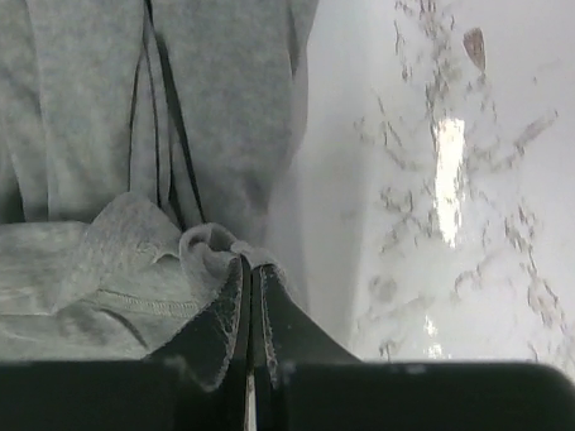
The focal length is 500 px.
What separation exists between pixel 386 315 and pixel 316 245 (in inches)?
1.79

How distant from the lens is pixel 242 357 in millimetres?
81

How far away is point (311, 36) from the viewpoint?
19.4 centimetres

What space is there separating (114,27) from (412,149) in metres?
0.13

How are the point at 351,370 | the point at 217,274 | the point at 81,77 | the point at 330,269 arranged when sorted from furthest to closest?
the point at 330,269
the point at 81,77
the point at 217,274
the point at 351,370

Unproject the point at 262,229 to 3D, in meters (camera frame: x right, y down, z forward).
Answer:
(-0.011, 0.006, 0.215)

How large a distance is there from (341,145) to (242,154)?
0.138 ft

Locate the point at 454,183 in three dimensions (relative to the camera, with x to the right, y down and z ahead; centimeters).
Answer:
(6.8, -1.3, 20.5)

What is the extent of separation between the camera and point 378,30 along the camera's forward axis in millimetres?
190

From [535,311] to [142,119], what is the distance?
184mm

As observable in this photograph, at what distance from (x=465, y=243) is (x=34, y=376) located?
0.20 m

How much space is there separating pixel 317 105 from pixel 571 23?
3.77 inches

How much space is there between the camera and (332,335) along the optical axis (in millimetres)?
237

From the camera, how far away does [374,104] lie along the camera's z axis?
19.9cm

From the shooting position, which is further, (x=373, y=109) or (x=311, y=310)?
(x=311, y=310)

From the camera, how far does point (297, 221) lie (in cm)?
22.1

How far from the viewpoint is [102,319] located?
0.21m

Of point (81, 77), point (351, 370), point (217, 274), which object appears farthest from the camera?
point (81, 77)

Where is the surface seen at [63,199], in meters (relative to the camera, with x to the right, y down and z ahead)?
(-0.098, -0.007, 0.210)

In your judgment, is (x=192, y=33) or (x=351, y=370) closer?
(x=351, y=370)

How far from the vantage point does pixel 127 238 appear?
7.49 inches

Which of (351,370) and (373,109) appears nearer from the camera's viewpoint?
(351,370)

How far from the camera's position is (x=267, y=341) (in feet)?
0.28
